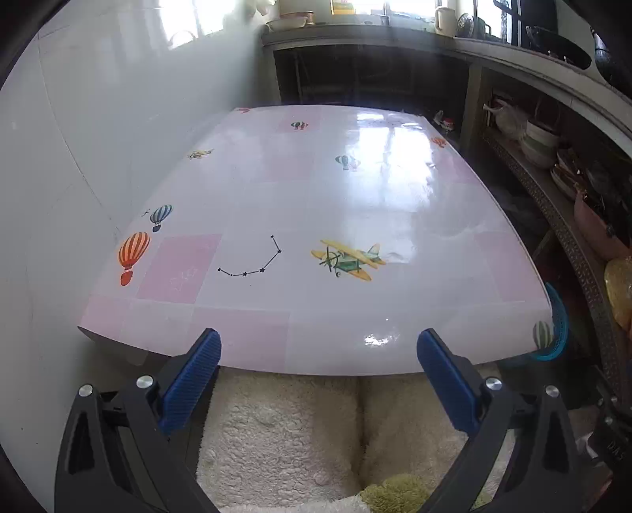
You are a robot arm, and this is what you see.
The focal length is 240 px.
3D dist the spot at x=305, y=178 to the spot at x=159, y=204: 25.1 centimetres
the spot at x=210, y=242 z distance from camera: 26.9 centimetres
desk pixel: x=300, y=205
